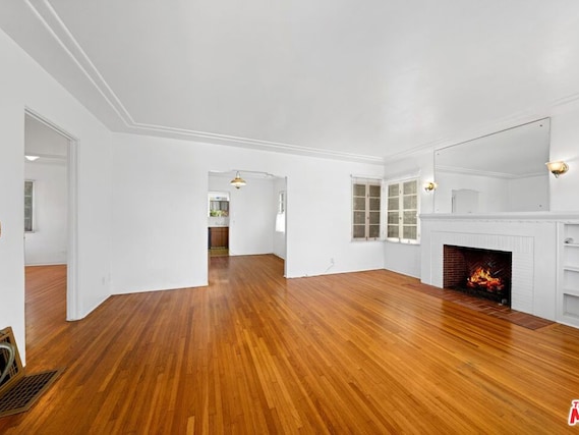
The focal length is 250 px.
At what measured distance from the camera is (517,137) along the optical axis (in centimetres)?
363

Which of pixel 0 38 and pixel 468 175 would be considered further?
pixel 468 175

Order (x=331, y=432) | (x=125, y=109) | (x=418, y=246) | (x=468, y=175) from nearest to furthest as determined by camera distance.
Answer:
1. (x=331, y=432)
2. (x=125, y=109)
3. (x=468, y=175)
4. (x=418, y=246)

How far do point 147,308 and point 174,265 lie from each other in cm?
104

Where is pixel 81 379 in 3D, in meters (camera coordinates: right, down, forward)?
(-1.68, 1.31, 2.04)

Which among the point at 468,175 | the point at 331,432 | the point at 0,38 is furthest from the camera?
the point at 468,175

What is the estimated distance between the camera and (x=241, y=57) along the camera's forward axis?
2.29 metres

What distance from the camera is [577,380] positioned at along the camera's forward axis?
200cm

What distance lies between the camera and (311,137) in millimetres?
4452

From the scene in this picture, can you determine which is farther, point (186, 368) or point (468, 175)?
point (468, 175)

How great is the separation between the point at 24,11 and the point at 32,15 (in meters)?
0.04

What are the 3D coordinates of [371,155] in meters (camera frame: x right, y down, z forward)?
(1.88, -1.41, 5.65)

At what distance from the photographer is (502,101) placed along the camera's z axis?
3032 mm

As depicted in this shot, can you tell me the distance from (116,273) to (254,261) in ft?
12.0

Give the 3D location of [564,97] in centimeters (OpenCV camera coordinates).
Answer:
(324, -142, 291)

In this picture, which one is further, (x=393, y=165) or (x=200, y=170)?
(x=393, y=165)

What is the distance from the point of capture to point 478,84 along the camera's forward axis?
2.67m

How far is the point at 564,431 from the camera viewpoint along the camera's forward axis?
155 cm

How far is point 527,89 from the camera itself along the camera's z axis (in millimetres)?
2750

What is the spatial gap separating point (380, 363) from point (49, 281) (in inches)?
238

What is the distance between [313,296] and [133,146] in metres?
3.95

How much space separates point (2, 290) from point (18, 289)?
21cm

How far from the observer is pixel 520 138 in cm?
361
